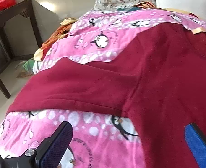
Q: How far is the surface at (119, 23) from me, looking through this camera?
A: Maybe 0.392 metres.
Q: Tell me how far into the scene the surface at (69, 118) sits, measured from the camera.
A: The depth is 0.214 metres.
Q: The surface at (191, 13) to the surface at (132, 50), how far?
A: Approximately 0.608 metres.
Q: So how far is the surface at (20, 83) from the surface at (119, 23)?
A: Roughly 1.450 metres.
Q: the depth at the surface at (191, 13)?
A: Around 0.590 metres.
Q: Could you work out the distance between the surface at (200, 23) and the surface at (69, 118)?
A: Roughly 0.499 metres in a straight line.
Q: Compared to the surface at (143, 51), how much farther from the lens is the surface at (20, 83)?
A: 1.161 metres more distance.
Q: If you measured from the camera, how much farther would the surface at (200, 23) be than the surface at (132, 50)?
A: It's 0.091 metres deeper.
